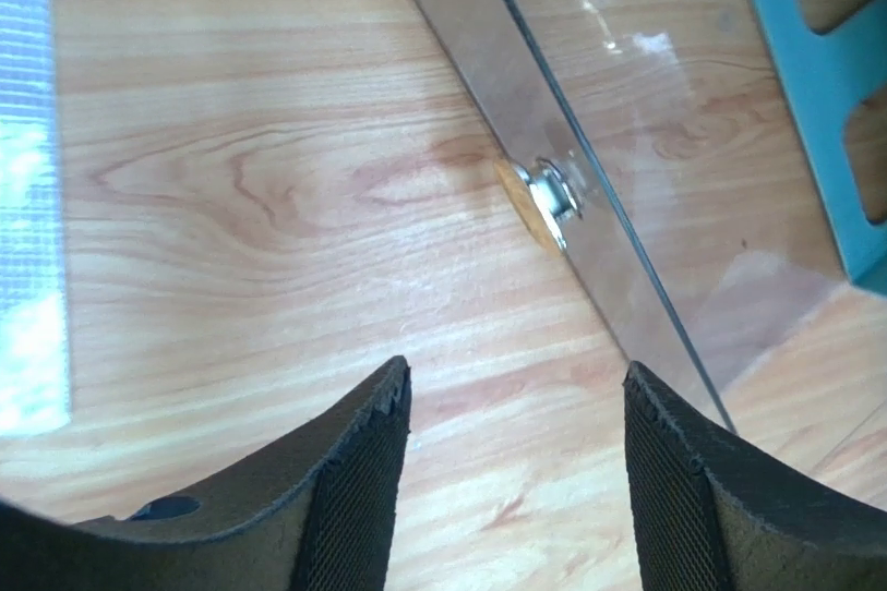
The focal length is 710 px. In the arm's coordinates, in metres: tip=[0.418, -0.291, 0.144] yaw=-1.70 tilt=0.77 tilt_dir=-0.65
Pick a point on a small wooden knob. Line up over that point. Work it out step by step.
Small wooden knob: pixel (540, 201)
Where the gripper would land: (367, 266)
Offset right in the picture ≈ 0.053 m
Offset up in the picture ≈ 0.026 m
Picture right, in the arm's axes = (cos(yaw), sin(yaw)) = (cos(-1.70), sin(-1.70)) = (-0.129, -0.992)
Picture up, in the arm's axes = (-sin(yaw), cos(yaw)) = (0.992, -0.129)
Move = offset right × picture right + offset up × picture up = 0.053 × (-0.129, -0.992) + 0.026 × (0.992, -0.129) = (0.019, -0.056) m
New position = tip + move = (0.418, -0.291) + (0.019, -0.056) = (0.437, -0.347) m
Distance to move = √(0.019² + (-0.056)²) = 0.059 m
Lined up already (within 0.02 m)? 0.059 ≥ 0.02, so no
